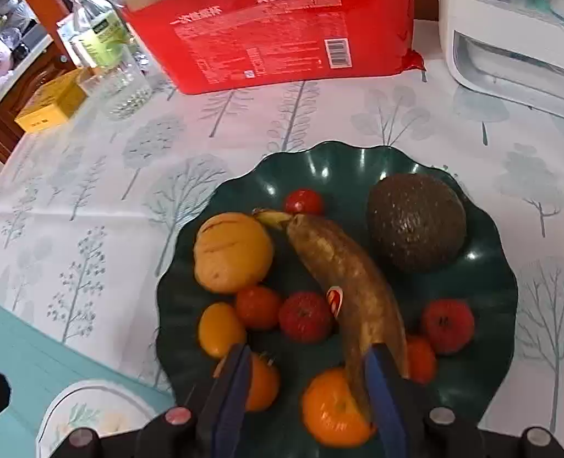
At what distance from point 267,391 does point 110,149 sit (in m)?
0.36

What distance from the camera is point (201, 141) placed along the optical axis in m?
0.34

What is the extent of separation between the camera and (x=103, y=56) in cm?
45.8

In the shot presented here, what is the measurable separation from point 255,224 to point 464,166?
0.18m

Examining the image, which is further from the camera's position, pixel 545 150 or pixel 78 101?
pixel 78 101

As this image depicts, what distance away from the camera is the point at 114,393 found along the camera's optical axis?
23.1 cm

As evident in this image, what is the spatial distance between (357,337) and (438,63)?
33.1 centimetres

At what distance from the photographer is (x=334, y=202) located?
252mm

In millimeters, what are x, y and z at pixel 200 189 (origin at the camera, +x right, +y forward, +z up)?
(-77, 308, 37)

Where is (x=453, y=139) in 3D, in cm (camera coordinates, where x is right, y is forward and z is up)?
(15.1, 26.7, 8.4)

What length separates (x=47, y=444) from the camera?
220 millimetres

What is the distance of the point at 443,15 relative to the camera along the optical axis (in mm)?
254

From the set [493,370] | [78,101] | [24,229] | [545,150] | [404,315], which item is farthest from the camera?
[78,101]

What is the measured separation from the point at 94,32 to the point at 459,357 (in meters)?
0.62

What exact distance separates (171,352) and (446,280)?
0.628 feet

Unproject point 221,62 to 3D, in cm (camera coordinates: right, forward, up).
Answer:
(-6.9, 33.6, 18.4)

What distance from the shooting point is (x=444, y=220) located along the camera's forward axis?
175 mm

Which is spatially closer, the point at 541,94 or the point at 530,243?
the point at 530,243

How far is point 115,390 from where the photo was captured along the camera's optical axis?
0.762 feet

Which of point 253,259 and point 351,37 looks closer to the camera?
point 253,259

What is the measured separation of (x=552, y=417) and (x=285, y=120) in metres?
0.34

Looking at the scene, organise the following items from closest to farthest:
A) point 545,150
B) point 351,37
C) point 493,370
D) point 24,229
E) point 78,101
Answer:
point 493,370 < point 545,150 < point 351,37 < point 24,229 < point 78,101

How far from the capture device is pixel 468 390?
0.502 feet
